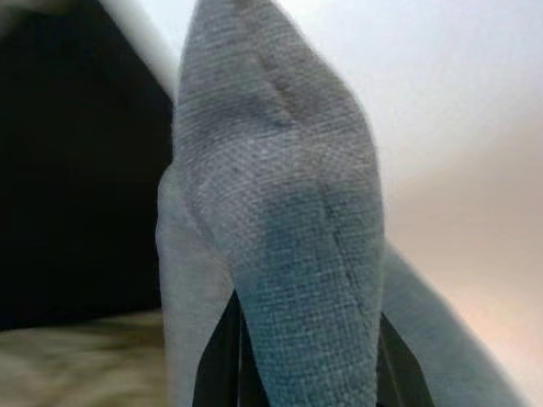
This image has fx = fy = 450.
**Question:** How far is the point at (459, 126) beyond the point at (281, 25) as seen from the camera, in mm? Reply in plain English.
**Answer:** Compared with the point at (281, 25), the point at (459, 126) is farther from the lens by 262mm.

**Question:** How far off is the point at (192, 116) from whoever took this picture, in mm? Reply in plain English.
**Answer:** The range from the camera to the point at (192, 116) is 79mm.

**Question:** So how far away from us is the point at (223, 360) in this picture, in mm? Reply in plain English.
**Answer:** The point at (223, 360) sits 70mm from the camera.

**Question:** what is distance between the point at (223, 360) and the point at (192, 116)
Report lengths in mm. Reply in plain English.
**Answer:** The 3D distance between the point at (223, 360) and the point at (192, 116) comes to 42mm.

